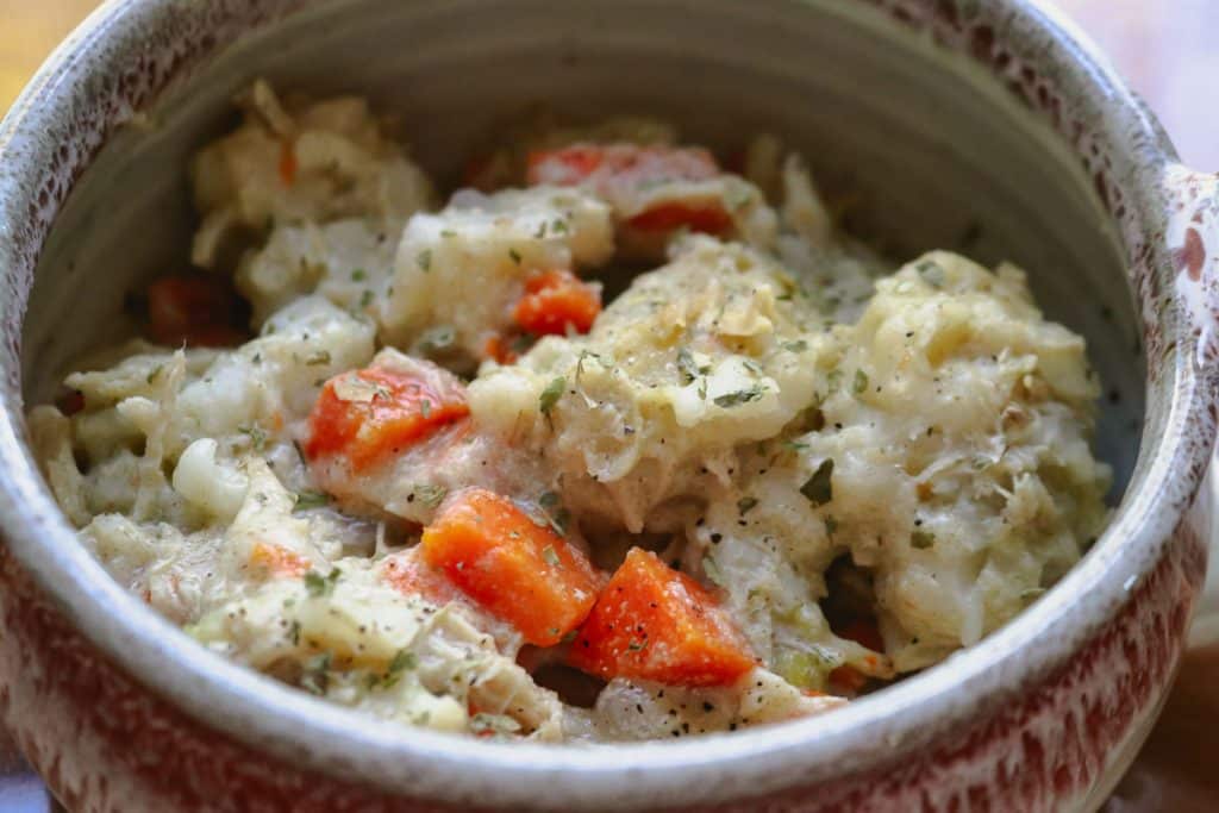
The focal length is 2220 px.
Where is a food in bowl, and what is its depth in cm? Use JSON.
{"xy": [570, 433], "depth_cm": 22.7}
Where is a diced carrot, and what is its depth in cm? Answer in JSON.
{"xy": [619, 166], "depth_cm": 26.8}
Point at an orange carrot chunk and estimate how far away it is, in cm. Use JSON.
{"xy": [660, 630], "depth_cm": 21.5}
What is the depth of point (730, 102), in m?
0.28
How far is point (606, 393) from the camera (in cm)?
22.7
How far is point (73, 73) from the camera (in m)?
0.23
